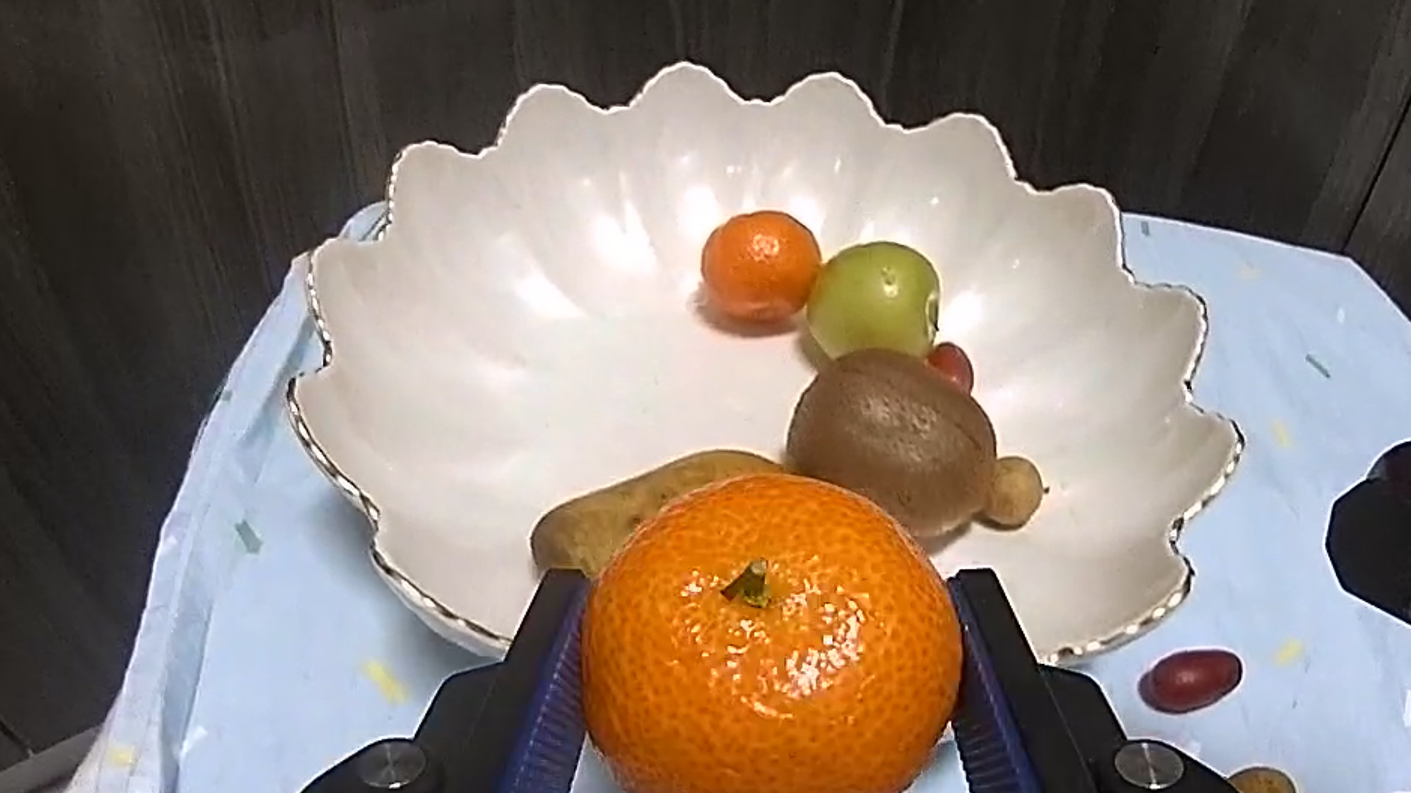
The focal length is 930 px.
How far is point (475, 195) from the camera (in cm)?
31.9
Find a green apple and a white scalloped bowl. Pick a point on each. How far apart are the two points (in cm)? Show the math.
Green apple: at (873, 293), depth ≈ 31.0 cm
White scalloped bowl: at (523, 347), depth ≈ 32.0 cm
Difference in the image plane ≈ 12.3 cm
Depth difference = 32.0 - 31.0 = 1.0 cm
Distance = sqrt(difference in the image plane^2 + depth difference^2) = sqrt(12.3^2 + 1.0^2) = 12.3 cm
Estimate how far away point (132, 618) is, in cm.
50.7
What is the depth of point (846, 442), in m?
0.256
